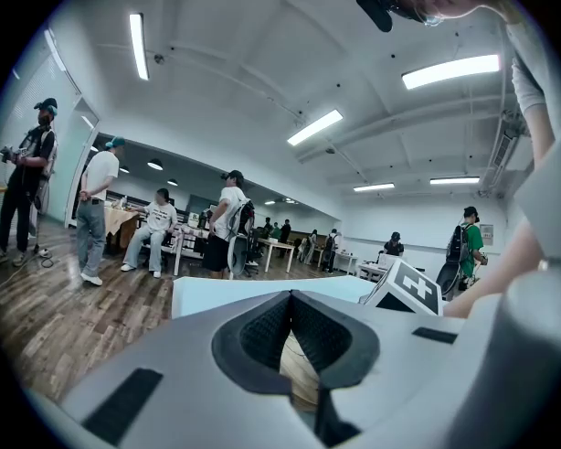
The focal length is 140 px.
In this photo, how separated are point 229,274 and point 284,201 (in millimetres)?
3794

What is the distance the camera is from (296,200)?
4.084 meters

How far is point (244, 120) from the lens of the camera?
117.86 inches

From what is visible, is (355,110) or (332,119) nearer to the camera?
(332,119)

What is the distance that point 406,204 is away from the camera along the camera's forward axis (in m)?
3.577

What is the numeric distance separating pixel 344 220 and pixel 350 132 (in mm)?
3639

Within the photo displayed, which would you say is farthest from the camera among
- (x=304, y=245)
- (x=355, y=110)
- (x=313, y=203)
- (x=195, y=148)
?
(x=304, y=245)

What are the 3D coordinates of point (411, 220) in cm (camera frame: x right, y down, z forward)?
(420.9, -11.9, 338.1)

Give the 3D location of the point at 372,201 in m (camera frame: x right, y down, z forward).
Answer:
(3.439, -0.865, 4.530)

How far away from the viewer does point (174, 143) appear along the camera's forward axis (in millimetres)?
2305

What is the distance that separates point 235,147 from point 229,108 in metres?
0.997

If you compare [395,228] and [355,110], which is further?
[395,228]

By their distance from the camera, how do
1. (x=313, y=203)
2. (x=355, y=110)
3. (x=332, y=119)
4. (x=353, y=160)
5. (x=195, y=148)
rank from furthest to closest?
(x=313, y=203), (x=353, y=160), (x=195, y=148), (x=355, y=110), (x=332, y=119)

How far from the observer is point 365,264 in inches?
83.76

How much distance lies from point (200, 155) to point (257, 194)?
332.9 cm

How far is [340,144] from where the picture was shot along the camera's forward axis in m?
2.853

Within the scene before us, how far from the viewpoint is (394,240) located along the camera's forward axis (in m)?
2.062

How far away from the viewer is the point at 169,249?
2.157m

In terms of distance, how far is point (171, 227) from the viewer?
1926 mm

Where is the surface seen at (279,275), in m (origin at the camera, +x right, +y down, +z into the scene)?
(-0.037, 1.203, 3.115)

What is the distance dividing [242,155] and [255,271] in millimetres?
2785

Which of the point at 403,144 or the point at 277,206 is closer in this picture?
the point at 403,144

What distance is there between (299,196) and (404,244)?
3.784m
